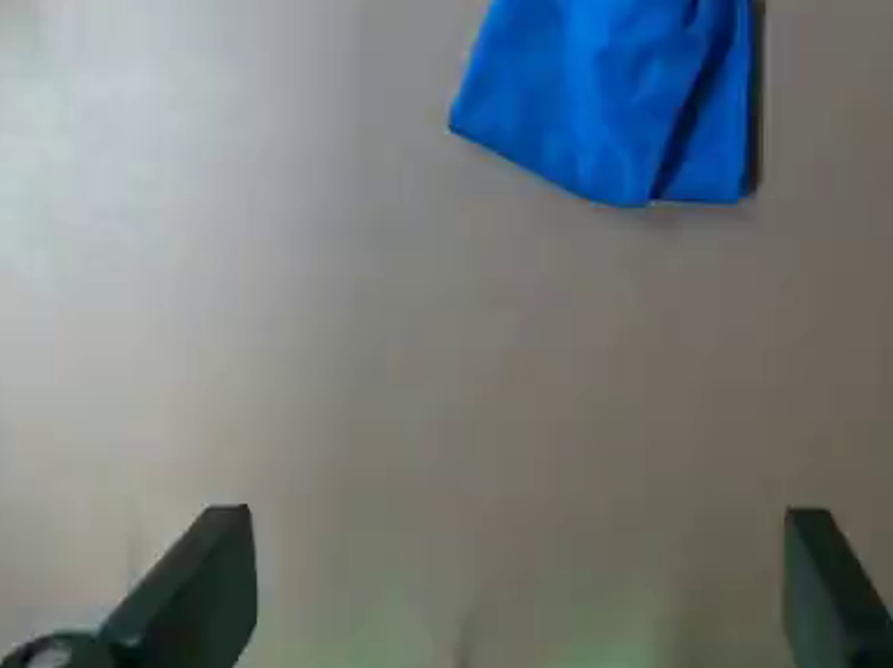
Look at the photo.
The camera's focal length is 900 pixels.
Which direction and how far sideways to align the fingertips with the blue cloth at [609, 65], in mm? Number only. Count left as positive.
-26
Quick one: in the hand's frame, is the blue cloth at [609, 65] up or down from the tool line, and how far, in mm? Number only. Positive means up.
89
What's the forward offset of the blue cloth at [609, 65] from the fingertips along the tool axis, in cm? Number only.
32.5
